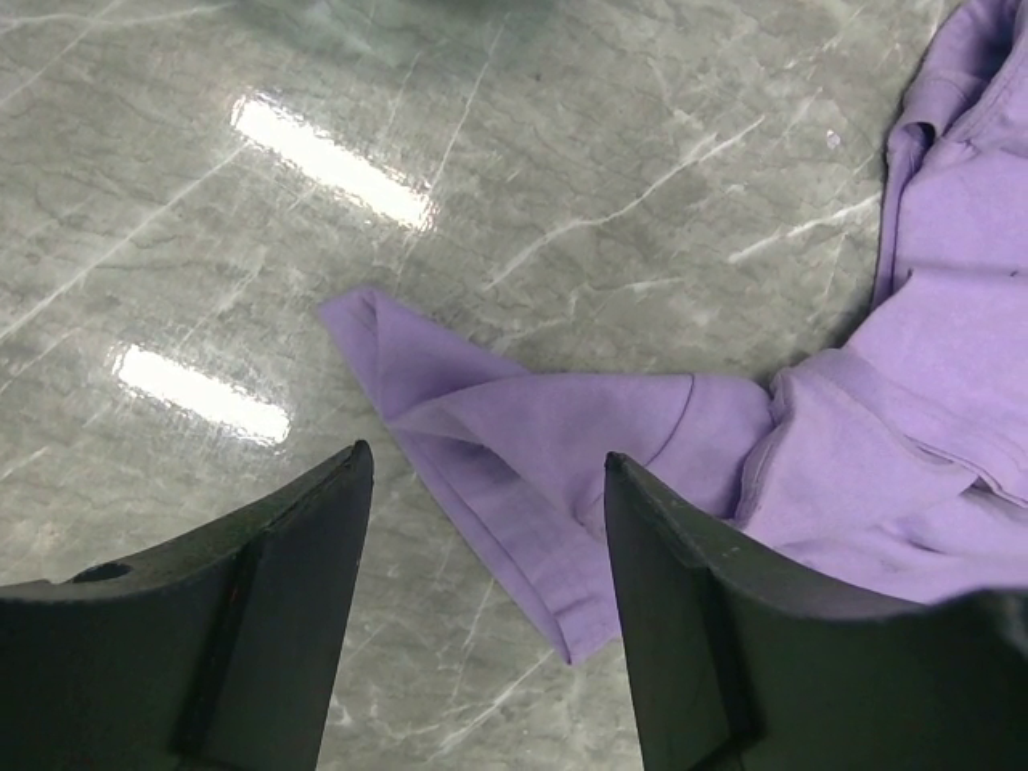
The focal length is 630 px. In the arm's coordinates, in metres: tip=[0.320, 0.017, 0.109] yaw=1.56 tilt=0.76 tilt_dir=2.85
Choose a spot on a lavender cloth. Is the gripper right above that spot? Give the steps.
Lavender cloth: pixel (879, 465)
Where the gripper would land: (442, 407)
Error right in the image ≈ 0.163 m
Error up in the image ≈ -0.024 m
Image right, in the arm's axes = (cos(yaw), sin(yaw)) = (cos(1.56), sin(1.56)) = (0.011, 1.000)
Image up, in the arm's axes = (-sin(yaw), cos(yaw)) = (-1.000, 0.011)
Move = error right * image right + error up * image up = 0.163 * (0.011, 1.000) + (-0.024) * (-1.000, 0.011) = (0.026, 0.163) m
Target = tip + move = (0.320, 0.017) + (0.026, 0.163) = (0.346, 0.180) m
Distance to move = sqrt(0.026^2 + 0.163^2) = 0.165 m
Lined up (within 0.02 m)? 0.165 >= 0.02, so no
